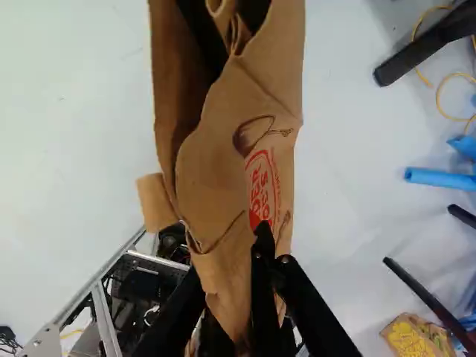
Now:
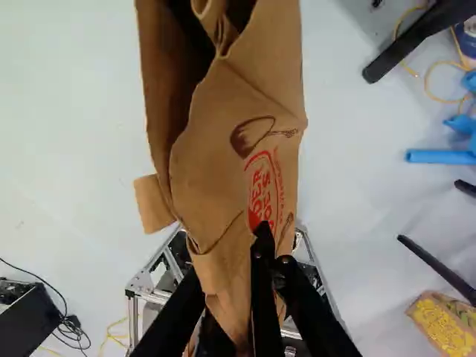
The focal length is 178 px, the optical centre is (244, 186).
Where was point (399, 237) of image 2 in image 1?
[385, 260]
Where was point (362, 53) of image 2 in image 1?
[376, 50]
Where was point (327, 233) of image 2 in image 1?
[312, 252]
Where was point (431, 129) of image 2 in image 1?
[435, 148]
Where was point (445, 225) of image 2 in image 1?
[431, 250]
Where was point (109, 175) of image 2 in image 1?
[46, 164]
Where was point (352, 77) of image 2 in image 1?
[361, 78]
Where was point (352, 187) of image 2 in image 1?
[344, 203]
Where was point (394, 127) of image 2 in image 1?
[398, 141]
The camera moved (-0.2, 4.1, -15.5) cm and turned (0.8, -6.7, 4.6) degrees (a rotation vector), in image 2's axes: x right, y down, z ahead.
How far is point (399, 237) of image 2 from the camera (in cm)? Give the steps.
Same point in image 1: (385, 260)
Lens distortion: small
Without the rotation = (385, 260) rotated by (-0.8, 6.7, -4.6) degrees = (430, 258)
Parallax in x = 430 − 399 = 31 px
Pixels from centre = 430 − 244 = 186 px
Depth = (focal length × move right − pixels from centre × move ahead) / parallax = (178 × (-0.2) − 186 × (-15.5)) / 31 = (-35.6 − (-2883)) / 31 = 2847.4 / 31 = 91.9 cm
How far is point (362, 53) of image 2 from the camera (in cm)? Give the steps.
Same point in image 1: (376, 50)
Lens distortion: small
Without the rotation = (376, 50) rotated by (-0.8, 6.7, -4.6) degrees = (397, 29)
Parallax in x = 397 − 362 = 35 px
Pixels from centre = 397 − 244 = 153 px
Depth = (focal length × move right − pixels from centre × move ahead) / parallax = (178 × (-0.2) − 153 × (-15.5)) / 35 = (-35.6 − (-2371.5)) / 35 = 2335.9 / 35 = 66.7 cm
